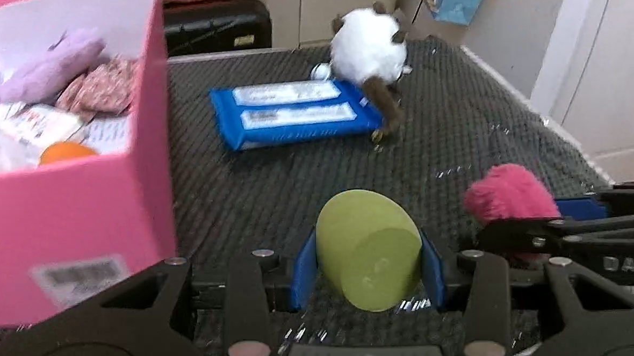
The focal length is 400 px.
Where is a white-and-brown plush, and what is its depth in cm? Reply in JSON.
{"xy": [370, 58], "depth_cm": 35.9}
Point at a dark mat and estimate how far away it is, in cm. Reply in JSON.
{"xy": [263, 187], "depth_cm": 27.1}
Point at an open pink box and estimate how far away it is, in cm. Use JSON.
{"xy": [53, 208], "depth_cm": 11.6}
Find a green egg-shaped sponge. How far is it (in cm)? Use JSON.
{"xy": [367, 248], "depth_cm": 12.4}
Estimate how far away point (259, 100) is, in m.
0.325
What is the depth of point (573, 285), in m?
0.083
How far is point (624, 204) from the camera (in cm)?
20.5
